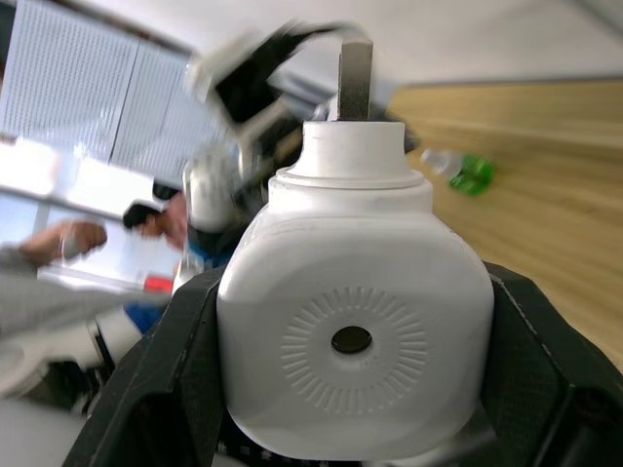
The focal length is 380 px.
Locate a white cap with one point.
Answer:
(439, 160)

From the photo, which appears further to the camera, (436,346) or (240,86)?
(240,86)

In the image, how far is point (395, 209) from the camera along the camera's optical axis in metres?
0.07

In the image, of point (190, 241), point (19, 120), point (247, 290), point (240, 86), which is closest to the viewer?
point (247, 290)

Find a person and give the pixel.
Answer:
[155,217]

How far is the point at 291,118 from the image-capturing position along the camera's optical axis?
0.867 feet

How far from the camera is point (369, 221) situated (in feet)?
0.24

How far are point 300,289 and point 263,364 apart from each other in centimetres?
1.8

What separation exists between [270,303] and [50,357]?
324 millimetres

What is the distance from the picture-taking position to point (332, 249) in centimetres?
7.1

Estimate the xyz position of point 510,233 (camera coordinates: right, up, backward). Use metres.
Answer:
(0.205, 0.000, -0.390)

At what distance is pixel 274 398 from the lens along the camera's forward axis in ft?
0.26

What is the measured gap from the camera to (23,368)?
29.6 cm

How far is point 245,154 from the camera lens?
0.27m

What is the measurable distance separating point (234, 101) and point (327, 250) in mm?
207

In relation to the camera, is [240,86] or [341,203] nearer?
[341,203]

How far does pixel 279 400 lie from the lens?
0.08 m

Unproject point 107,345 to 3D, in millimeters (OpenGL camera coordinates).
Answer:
(-182, -100, -338)
